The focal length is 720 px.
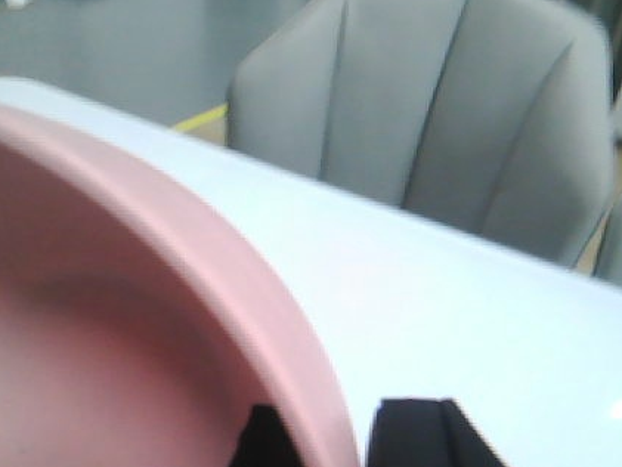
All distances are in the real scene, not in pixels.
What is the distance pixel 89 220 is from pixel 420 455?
0.237 ft

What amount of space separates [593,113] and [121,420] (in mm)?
741

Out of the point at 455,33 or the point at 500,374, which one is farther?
the point at 455,33

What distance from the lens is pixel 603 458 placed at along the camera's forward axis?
441 millimetres

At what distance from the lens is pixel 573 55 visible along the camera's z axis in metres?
0.819

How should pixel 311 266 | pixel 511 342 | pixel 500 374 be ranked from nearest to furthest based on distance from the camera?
pixel 500 374 → pixel 511 342 → pixel 311 266

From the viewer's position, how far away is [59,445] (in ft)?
0.505

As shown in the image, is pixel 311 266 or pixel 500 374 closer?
pixel 500 374

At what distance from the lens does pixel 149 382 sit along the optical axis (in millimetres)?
151

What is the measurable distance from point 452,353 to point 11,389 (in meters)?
0.400

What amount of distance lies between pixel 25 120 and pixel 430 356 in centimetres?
44.7

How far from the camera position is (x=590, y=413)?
0.474m

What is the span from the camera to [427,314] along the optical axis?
1.809ft

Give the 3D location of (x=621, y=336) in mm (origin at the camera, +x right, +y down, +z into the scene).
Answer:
(241, 80, 552)

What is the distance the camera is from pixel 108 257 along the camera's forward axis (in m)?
0.141

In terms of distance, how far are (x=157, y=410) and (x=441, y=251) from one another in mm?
501

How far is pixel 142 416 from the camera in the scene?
0.153 meters

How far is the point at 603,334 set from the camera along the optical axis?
21.64 inches

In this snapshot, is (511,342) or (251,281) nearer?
(251,281)

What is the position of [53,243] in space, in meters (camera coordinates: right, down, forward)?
(-0.049, 0.002, 0.140)

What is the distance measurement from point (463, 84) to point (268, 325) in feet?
2.816

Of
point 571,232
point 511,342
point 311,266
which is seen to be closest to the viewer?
point 511,342

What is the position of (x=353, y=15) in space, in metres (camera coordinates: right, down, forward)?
(0.054, -0.273, 0.921)
